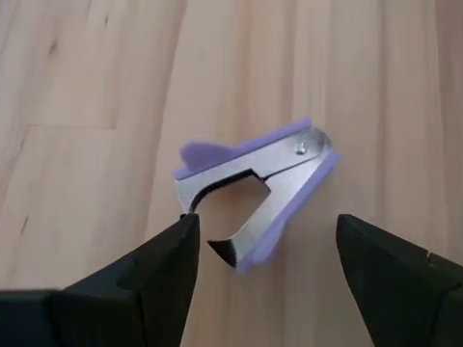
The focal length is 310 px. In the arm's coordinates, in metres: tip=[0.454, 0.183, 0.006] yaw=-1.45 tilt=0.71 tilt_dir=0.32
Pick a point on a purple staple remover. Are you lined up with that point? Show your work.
Purple staple remover: pixel (290, 158)
Going straight down, the gripper lands at: (271, 230)
Gap right in the image ≈ 0.008 m
Gap up in the image ≈ 0.024 m
Image right, in the arm's axes = (cos(yaw), sin(yaw)) = (cos(-1.45), sin(-1.45)) = (0.121, -0.993)
Image up, in the arm's axes = (-sin(yaw), cos(yaw)) = (0.993, 0.121)
Move = gap right · image right + gap up · image up = 0.008 · (0.121, -0.993) + 0.024 · (0.993, 0.121) = (0.025, -0.005) m
New position = tip + move = (0.454, 0.183) + (0.025, -0.005) = (0.479, 0.178) m
Distance to move = √(0.025² + (-0.005)²) = 0.025 m
Lined up (within 0.02 m)? 0.025 ≥ 0.02, so no
